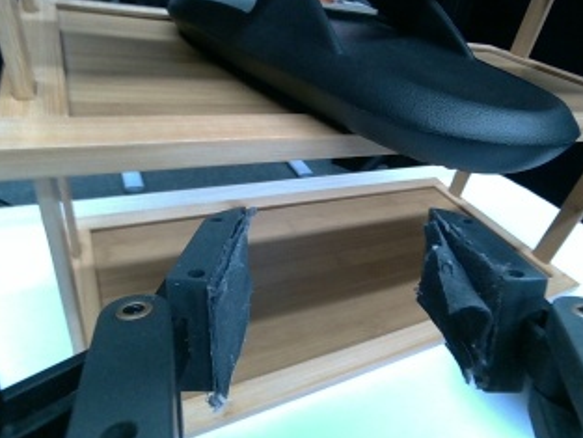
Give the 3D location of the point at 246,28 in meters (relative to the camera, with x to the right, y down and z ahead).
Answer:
(-0.020, -0.085, 0.180)

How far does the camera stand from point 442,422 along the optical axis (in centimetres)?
27.2

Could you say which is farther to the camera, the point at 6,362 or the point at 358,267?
the point at 358,267

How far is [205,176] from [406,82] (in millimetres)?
1646

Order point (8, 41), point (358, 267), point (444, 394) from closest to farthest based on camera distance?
1. point (8, 41)
2. point (444, 394)
3. point (358, 267)

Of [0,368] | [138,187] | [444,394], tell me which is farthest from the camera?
[138,187]

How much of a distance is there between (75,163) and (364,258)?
31.7 cm

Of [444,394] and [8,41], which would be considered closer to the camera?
[8,41]

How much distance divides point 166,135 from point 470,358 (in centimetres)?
10.6

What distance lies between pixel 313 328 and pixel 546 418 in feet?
0.84

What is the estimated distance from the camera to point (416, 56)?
0.578ft

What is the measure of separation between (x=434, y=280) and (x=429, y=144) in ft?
0.17

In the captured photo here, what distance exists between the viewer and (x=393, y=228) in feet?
1.49

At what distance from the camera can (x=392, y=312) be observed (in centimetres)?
34.4

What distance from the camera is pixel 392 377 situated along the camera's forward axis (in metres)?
0.29

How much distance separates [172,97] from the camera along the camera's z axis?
168 millimetres

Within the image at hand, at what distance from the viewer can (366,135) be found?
0.14 metres

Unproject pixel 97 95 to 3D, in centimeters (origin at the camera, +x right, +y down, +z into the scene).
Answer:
(-7.4, -4.7, 15.6)

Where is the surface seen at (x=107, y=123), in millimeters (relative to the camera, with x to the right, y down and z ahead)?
(-58, -30, 130)

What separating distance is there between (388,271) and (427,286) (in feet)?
0.98

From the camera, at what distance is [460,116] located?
0.12m

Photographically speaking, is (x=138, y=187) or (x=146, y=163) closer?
(x=146, y=163)

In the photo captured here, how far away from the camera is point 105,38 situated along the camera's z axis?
0.743ft
